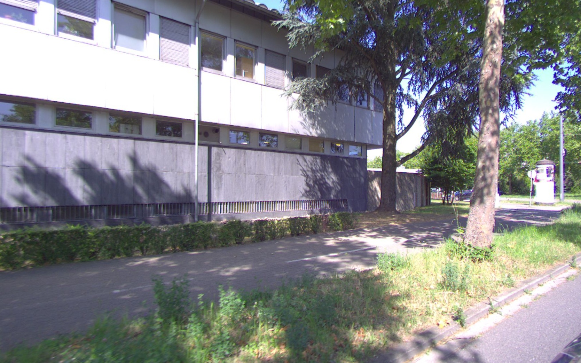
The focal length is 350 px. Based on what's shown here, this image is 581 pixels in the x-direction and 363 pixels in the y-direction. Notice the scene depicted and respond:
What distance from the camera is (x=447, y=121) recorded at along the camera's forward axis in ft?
54.3

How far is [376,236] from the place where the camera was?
10022mm

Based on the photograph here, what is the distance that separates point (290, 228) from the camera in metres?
9.92

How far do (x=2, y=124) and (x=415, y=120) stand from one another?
15487 millimetres

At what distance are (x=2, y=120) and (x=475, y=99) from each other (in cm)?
1779

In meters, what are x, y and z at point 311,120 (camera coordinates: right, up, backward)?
(1.03, 2.80, -16.60)

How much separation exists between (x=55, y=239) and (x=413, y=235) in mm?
9021

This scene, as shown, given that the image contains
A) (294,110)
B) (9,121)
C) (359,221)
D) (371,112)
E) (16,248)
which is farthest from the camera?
(371,112)

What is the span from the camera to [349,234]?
33.6 feet

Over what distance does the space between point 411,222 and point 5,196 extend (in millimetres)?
13488

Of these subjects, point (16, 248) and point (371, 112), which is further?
point (371, 112)

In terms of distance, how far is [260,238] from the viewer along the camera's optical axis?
9.39 m

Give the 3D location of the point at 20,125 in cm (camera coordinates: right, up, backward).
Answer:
(-792, 157, -1022)

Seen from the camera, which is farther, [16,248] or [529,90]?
[529,90]

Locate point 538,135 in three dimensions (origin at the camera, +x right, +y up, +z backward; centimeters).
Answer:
(4968, 877, -6872)

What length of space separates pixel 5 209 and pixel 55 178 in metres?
1.49

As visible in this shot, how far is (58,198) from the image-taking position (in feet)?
35.2

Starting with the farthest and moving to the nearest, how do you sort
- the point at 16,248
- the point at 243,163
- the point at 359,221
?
the point at 243,163
the point at 359,221
the point at 16,248

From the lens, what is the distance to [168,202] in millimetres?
12856

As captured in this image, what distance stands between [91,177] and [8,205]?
220 centimetres

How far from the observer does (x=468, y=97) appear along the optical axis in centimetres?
1427

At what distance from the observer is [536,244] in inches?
301
